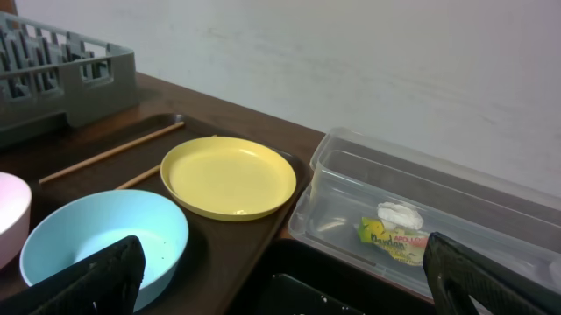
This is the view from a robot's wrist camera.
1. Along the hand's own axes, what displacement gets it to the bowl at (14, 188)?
left by 24.6 cm / down by 6.5 cm / forward by 15.2 cm
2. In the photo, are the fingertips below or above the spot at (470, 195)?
below
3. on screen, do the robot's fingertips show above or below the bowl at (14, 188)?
below
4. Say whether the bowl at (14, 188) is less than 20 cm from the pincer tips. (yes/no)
no
